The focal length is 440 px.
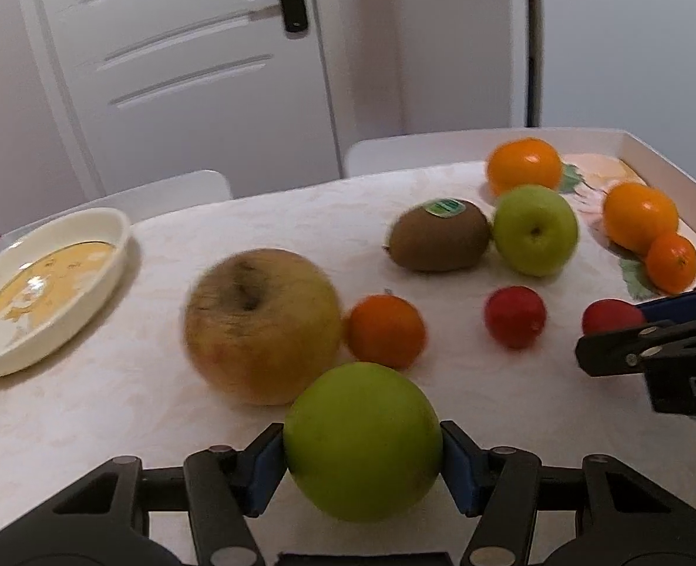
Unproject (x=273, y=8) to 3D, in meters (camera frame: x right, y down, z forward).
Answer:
(-0.199, -0.735, 0.992)

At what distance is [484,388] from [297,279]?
10.0 centimetres

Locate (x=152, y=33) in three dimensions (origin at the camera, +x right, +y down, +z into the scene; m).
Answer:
(-0.540, -0.707, 0.988)

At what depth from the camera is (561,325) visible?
0.22m

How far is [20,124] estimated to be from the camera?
0.91 m

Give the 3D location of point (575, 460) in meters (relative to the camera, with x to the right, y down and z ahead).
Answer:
(0.097, 0.073, 0.157)

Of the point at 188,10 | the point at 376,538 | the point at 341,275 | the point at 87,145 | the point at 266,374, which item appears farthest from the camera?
the point at 87,145

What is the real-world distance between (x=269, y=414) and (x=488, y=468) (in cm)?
12.5

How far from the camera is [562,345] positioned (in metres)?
0.21

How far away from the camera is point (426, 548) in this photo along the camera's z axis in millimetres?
140

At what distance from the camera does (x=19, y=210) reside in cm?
91.3

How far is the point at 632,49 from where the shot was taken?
367mm

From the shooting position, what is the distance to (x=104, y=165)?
1205 mm

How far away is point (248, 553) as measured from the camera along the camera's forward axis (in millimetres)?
59

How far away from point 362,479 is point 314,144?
1229mm

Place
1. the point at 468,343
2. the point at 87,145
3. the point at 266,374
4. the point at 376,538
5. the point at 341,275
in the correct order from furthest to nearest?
the point at 87,145, the point at 341,275, the point at 468,343, the point at 266,374, the point at 376,538

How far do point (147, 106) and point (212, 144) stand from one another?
23.9 cm

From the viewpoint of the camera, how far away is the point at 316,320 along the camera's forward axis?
0.18 metres

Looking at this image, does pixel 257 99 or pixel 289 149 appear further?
pixel 289 149

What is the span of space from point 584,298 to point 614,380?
6.4 centimetres

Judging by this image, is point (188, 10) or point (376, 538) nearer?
point (376, 538)

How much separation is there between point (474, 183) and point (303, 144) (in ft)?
3.18

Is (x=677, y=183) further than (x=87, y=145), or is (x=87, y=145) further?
(x=87, y=145)
